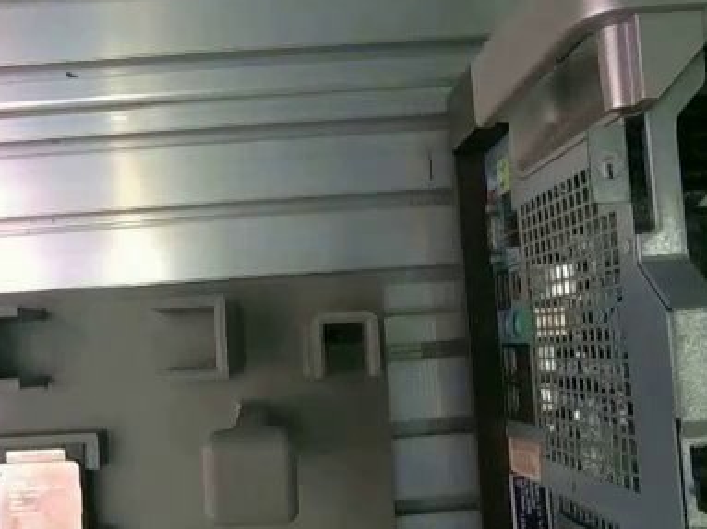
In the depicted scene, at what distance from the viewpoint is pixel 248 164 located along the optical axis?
14.91 inches

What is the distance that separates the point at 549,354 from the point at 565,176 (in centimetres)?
7.5

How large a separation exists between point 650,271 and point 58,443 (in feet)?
0.88

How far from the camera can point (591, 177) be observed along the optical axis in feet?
0.78

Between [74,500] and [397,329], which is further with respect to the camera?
[397,329]

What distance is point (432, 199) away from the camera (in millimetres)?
389

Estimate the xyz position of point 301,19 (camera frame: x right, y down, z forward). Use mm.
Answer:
(-28, -128, 391)

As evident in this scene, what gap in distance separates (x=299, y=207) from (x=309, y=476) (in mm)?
138

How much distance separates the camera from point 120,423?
350 mm

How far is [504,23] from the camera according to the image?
29.3 cm

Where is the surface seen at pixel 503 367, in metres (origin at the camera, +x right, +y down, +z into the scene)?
(0.073, 0.051, 0.364)

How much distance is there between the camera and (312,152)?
384 mm

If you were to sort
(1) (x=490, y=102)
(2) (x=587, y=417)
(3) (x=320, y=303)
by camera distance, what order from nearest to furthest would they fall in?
(2) (x=587, y=417), (1) (x=490, y=102), (3) (x=320, y=303)

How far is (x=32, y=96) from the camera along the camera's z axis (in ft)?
1.21

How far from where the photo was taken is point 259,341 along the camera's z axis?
1.196 feet

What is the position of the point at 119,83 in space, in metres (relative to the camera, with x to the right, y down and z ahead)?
(-0.122, -0.094, 0.376)

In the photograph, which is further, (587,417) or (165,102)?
(165,102)

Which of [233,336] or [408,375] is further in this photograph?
[408,375]

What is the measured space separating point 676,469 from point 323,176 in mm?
225

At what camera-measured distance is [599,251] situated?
0.851 ft

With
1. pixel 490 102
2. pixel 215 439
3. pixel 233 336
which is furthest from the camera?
pixel 233 336

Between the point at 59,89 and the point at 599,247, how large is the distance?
27.5 cm

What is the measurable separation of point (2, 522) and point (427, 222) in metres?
0.26
